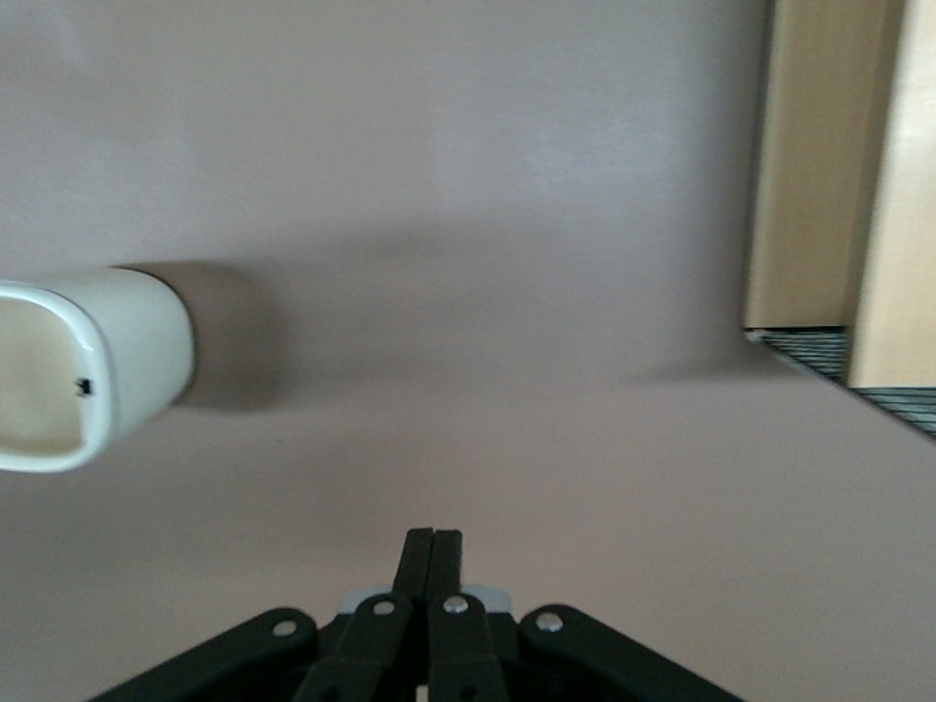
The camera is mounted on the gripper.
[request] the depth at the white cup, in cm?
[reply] 36.3 cm
